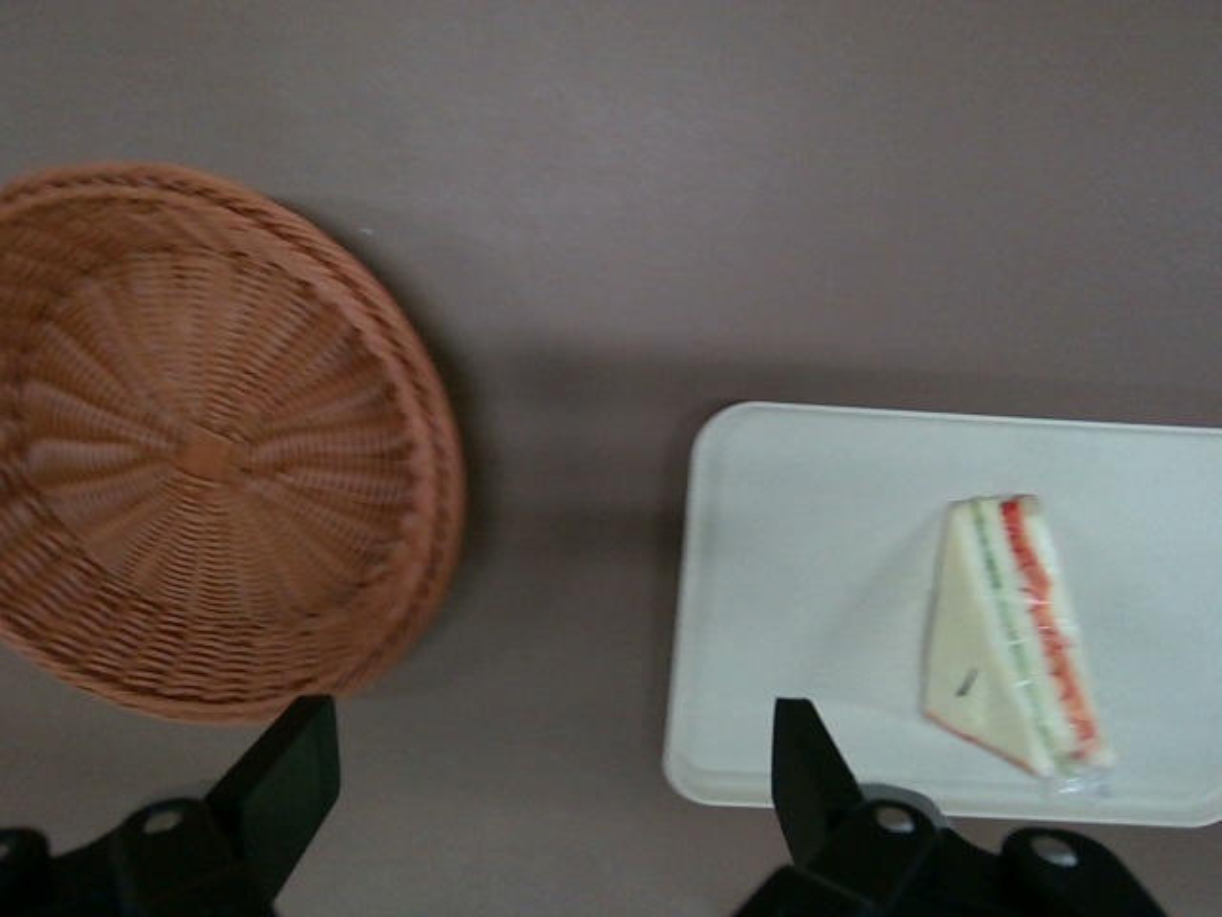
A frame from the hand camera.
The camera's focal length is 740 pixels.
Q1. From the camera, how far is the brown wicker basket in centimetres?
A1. 41.5 centimetres.

